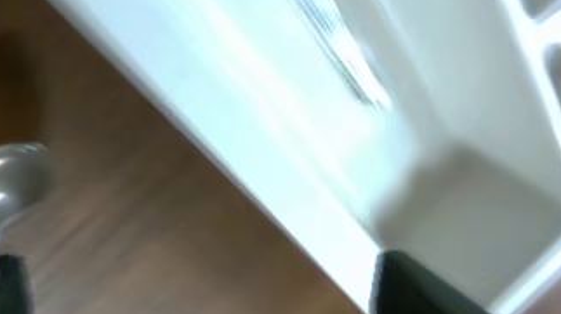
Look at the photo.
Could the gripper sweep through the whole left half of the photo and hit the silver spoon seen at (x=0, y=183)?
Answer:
yes
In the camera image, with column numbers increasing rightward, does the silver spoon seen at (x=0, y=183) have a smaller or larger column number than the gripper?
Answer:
smaller
